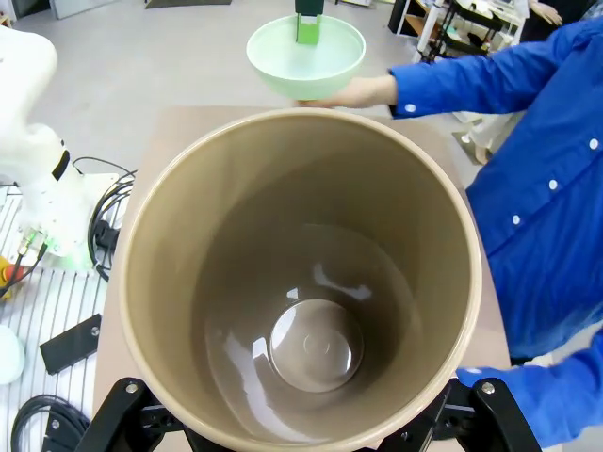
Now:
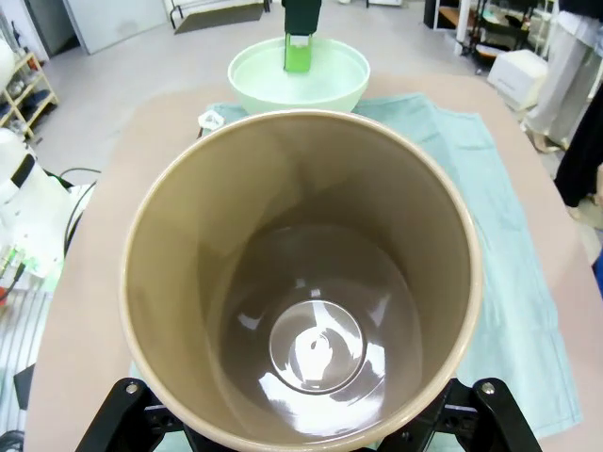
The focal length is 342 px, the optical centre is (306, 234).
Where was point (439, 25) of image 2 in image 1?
[402, 32]
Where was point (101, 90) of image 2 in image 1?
[69, 60]
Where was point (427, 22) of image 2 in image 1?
[391, 26]
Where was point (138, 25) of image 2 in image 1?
out of view
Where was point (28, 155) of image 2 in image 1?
[65, 152]
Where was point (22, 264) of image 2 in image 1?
[44, 244]
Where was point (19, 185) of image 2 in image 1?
[57, 179]
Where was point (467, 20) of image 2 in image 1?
[431, 32]
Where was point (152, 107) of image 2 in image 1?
[172, 119]
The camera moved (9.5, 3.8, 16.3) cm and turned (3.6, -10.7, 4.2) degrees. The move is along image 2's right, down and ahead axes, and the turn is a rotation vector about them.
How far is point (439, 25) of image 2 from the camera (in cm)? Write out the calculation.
Same point in image 1: (402, 32)
Lens distortion: too large to triangulate
Estimated depth ≈ 249.6 cm
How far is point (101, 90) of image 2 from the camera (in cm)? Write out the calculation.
Same point in image 1: (69, 60)
Lens distortion: too large to triangulate
Estimated depth ≈ 230.5 cm
